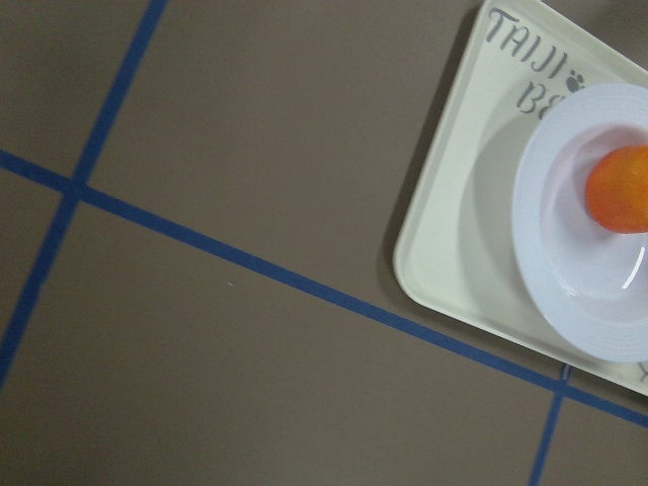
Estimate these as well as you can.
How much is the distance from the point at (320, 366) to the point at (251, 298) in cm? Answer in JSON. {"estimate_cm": 7.1}
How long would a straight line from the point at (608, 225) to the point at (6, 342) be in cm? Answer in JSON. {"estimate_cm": 45.3}
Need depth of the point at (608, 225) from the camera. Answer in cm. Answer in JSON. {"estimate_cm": 39.3}
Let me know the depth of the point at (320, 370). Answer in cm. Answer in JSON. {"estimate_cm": 34.4}
